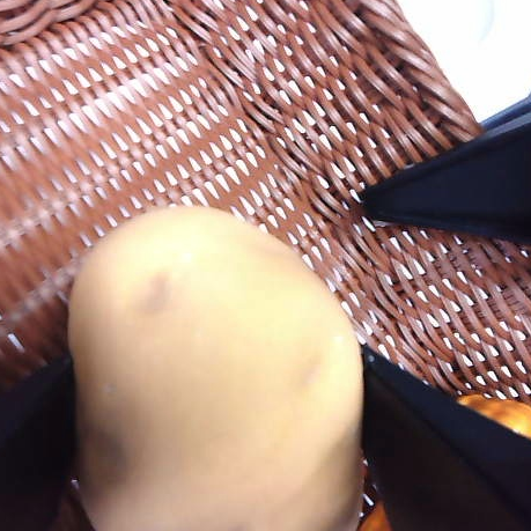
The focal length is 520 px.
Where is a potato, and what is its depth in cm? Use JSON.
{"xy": [215, 352], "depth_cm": 9.2}
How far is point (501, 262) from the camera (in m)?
0.177
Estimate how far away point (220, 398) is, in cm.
9.0
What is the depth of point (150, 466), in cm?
9.1
